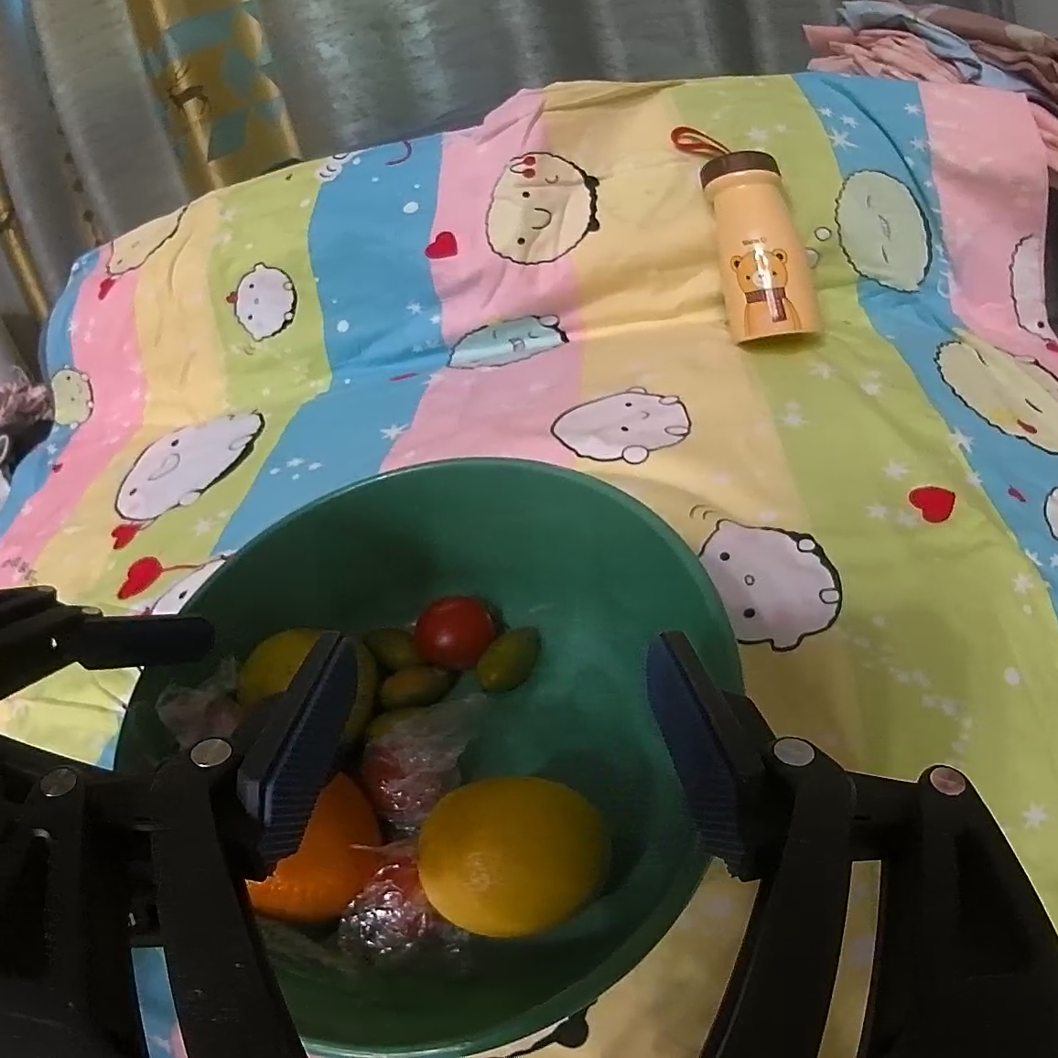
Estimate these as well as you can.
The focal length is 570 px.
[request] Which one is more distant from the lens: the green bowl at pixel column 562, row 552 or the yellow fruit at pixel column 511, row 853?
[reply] The green bowl lies farther out.
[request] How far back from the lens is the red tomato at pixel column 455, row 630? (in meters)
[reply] It's about 0.230 meters away.
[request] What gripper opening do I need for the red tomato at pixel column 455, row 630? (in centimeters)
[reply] About 3.1 centimeters across.
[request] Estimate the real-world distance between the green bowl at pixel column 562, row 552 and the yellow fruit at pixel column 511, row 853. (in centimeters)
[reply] It's about 11.4 centimeters.
